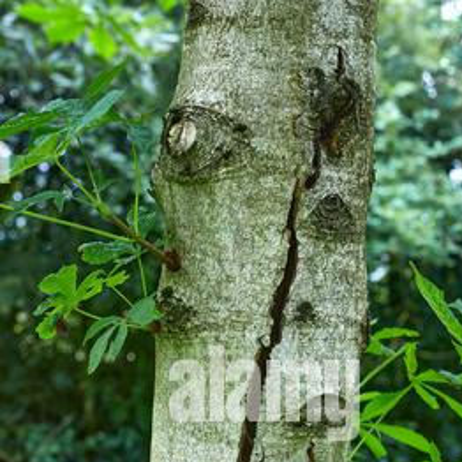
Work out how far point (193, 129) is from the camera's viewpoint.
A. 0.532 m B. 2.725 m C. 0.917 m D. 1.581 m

D

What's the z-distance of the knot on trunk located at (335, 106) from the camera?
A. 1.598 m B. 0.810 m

A

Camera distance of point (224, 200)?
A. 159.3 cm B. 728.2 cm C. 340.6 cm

A

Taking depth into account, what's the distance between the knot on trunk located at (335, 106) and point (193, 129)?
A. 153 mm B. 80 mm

A

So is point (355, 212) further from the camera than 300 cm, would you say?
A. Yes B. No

B

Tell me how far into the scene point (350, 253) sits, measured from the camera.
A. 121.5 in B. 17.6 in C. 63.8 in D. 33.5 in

C

